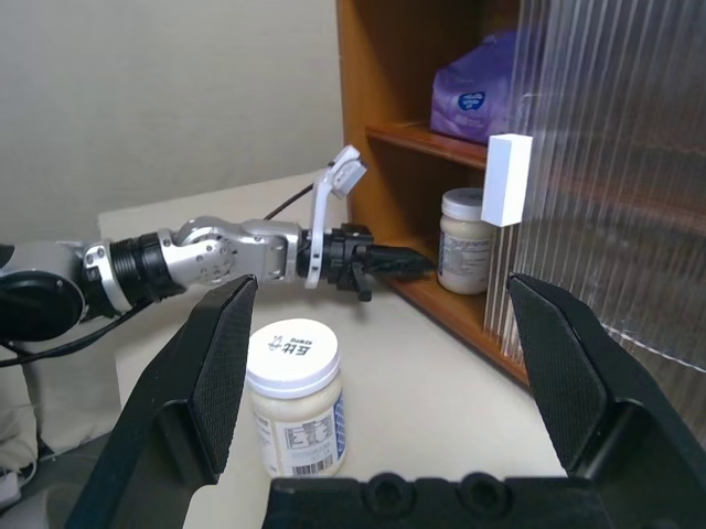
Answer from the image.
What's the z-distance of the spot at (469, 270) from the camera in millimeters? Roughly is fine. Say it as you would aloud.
Three hundred ninety-two millimetres.
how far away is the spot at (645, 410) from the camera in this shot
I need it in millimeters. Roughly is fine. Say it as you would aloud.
Sixty-five millimetres.
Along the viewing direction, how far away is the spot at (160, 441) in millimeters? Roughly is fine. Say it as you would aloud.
Sixty-six millimetres.
